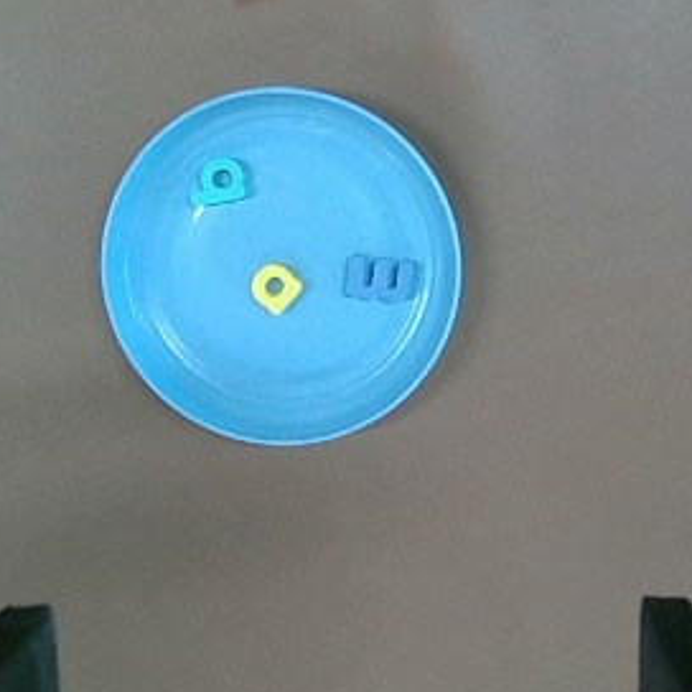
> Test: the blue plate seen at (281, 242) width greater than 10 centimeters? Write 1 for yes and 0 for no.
1
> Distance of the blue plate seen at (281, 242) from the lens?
55.8 centimeters
